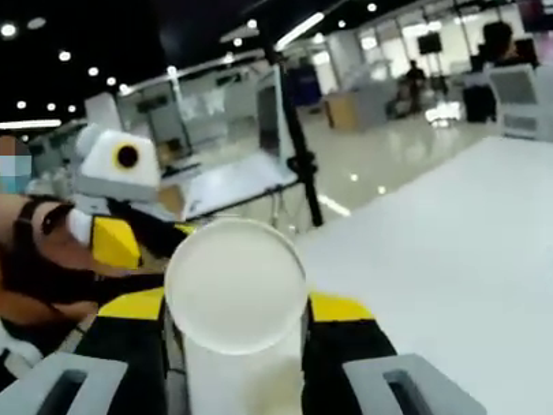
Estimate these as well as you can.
- lens-to-pixel (455, 230) distance: 53 cm
- pixel (190, 380) distance from viewpoint: 36 cm
- depth reading for pixel (406, 88): 486 cm
- pixel (179, 107) depth from viewpoint: 531 cm
- pixel (406, 21) distance to camera: 455 cm
- distance from pixel (455, 230) to pixel (190, 380): 56 cm
- pixel (423, 19) distance to camera: 439 cm
- distance camera to pixel (347, 133): 536 cm
